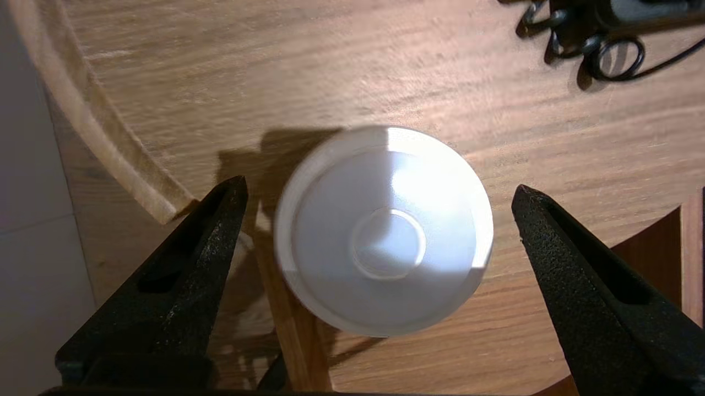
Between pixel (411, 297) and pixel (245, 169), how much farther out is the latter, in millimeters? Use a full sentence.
Pixel (245, 169) is more remote from the camera than pixel (411, 297) by 64 mm.
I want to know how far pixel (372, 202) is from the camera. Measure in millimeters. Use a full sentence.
Seen from the camera, pixel (372, 202) lies at a depth of 120 mm.
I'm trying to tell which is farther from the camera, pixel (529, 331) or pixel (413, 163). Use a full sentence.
Comparing pixel (529, 331) with pixel (413, 163), the object at greater depth is pixel (529, 331).
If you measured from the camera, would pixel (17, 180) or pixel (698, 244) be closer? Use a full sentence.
Comparing pixel (17, 180) and pixel (698, 244), the smaller distance from the camera belongs to pixel (698, 244).
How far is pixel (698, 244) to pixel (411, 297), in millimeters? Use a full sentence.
The actual distance between pixel (698, 244) and pixel (411, 297) is close to 212 mm.
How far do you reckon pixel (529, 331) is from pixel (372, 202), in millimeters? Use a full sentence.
Going straight from pixel (529, 331) to pixel (372, 202) covers 229 mm.
